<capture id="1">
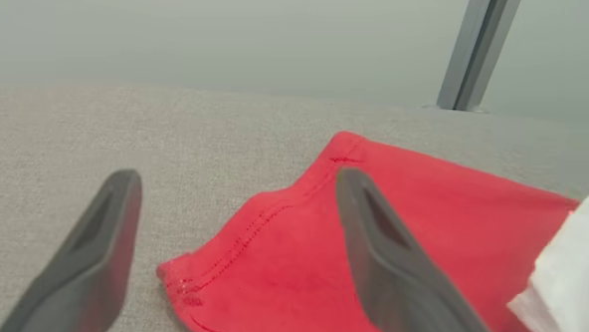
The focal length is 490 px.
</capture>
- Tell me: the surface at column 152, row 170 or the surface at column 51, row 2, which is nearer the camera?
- the surface at column 152, row 170
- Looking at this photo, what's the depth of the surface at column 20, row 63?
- 69.3 centimetres
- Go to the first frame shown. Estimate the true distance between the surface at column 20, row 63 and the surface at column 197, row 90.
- 42.5 centimetres
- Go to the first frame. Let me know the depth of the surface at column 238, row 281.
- 23.4 centimetres
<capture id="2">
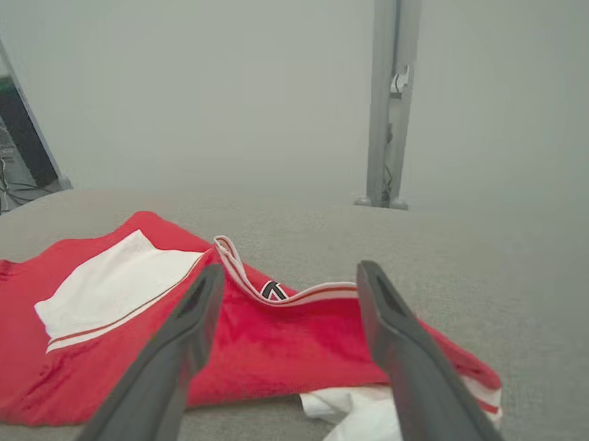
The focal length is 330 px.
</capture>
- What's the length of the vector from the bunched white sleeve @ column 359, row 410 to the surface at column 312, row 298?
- 7.8 centimetres
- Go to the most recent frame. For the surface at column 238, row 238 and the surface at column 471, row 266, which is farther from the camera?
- the surface at column 238, row 238
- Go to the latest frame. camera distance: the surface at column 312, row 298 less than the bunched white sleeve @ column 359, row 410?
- no
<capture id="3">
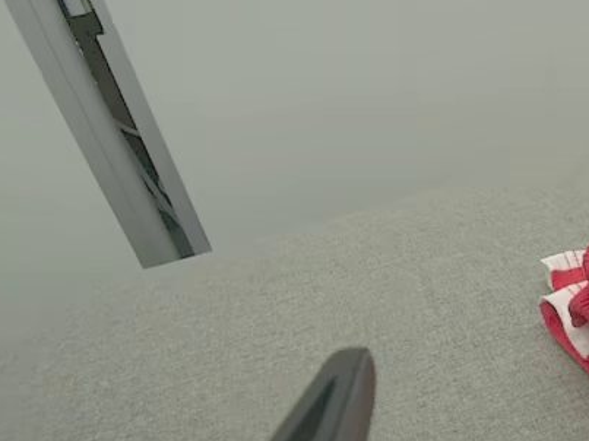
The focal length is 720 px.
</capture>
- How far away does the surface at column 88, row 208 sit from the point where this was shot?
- 77.9 centimetres
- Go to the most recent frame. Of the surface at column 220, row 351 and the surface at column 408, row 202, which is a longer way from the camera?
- the surface at column 408, row 202
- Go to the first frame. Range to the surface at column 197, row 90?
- 43.3 centimetres
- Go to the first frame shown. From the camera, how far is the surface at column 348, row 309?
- 22.9 centimetres
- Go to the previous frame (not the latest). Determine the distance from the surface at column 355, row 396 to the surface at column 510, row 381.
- 11.5 centimetres
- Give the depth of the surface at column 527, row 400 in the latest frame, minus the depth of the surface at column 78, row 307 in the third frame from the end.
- 18.6 centimetres
